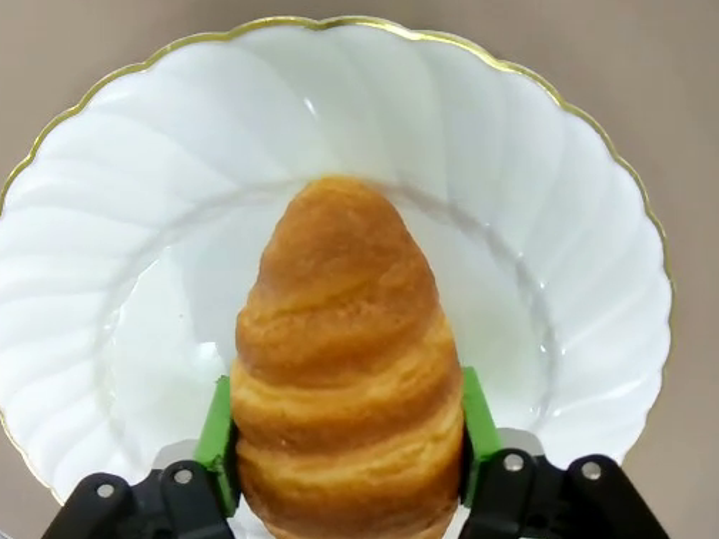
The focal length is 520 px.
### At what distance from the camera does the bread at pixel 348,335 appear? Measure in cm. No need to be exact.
10 cm

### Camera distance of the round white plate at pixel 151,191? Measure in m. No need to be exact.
0.12 m

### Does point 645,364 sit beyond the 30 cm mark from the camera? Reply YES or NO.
NO

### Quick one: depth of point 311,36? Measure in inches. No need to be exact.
4 in

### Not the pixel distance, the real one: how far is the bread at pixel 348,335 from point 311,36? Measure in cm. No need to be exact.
6 cm

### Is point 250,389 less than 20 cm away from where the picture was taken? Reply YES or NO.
YES

